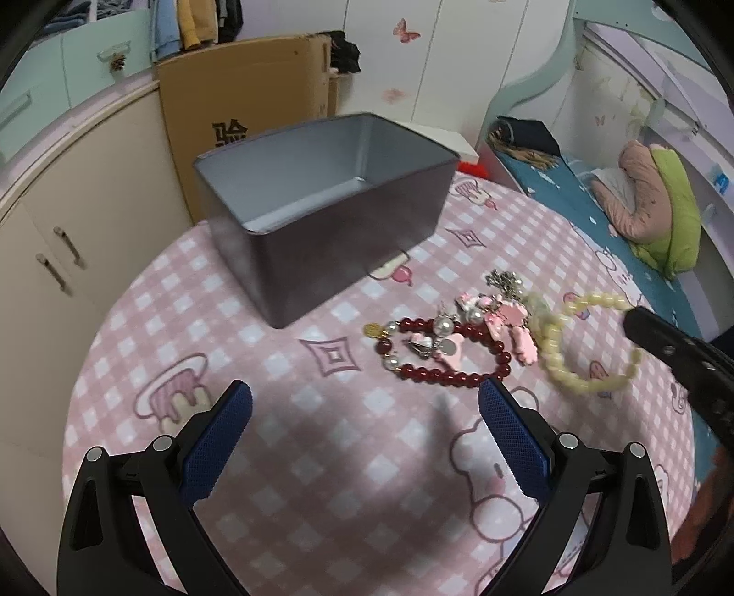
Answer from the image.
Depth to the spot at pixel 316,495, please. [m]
0.105 m
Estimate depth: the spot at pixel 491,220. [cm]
23.2 cm
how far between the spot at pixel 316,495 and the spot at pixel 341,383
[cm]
5.7 cm
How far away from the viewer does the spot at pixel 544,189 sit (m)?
0.924 m
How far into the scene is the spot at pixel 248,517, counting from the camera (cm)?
9.3 cm
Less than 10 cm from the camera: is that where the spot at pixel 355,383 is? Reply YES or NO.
NO
